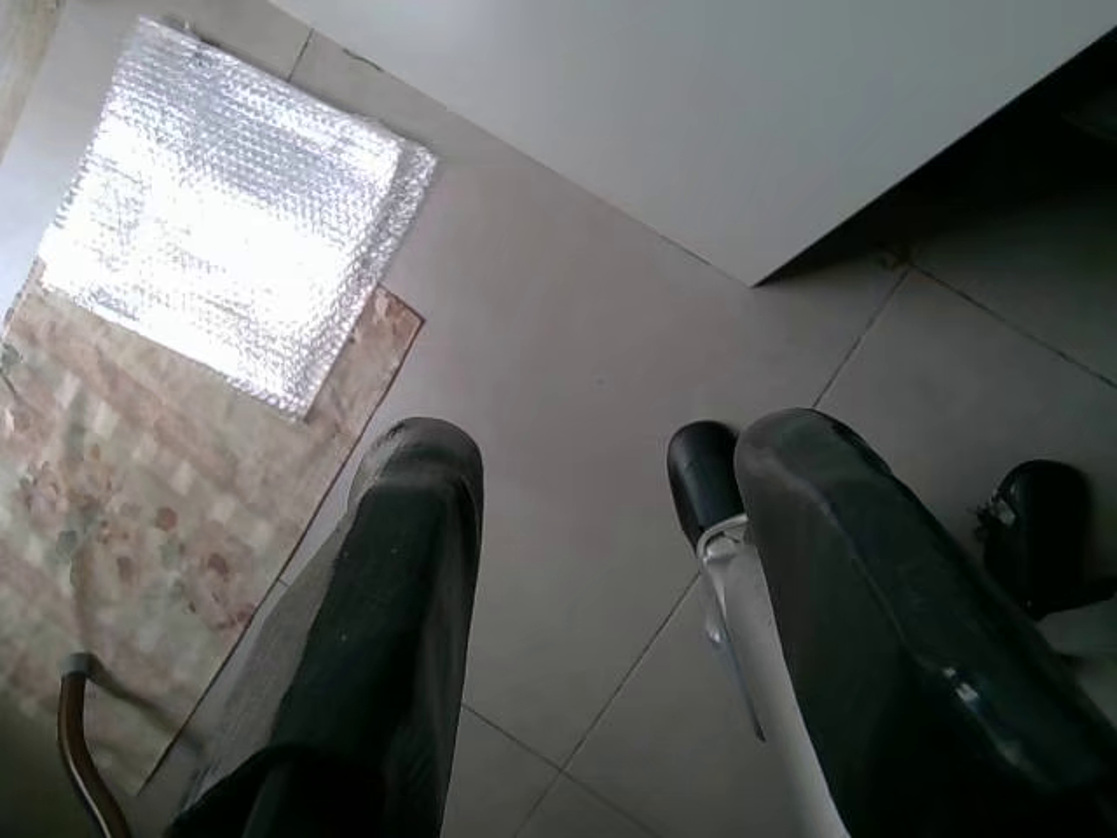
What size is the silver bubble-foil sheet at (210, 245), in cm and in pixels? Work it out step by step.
Actual span ≈ 28.7 cm
Edges: (160, 343), (291, 88)
Apparent span = sqrt((291 - 160)^2 + (343 - 88)^2) = 287 px
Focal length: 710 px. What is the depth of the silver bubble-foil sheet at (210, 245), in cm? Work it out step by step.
Distance from the camera = focal length * actual span / apparent span = 710 * 28.7 / 287 = 71.0 cm
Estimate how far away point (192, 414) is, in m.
0.730
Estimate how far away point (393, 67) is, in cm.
62.7
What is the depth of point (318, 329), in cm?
69.8
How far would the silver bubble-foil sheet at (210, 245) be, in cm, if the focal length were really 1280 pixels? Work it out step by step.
Distance from the camera = focal length * actual span / apparent span = 1280 * 28.7 / 287 = 128.0 cm
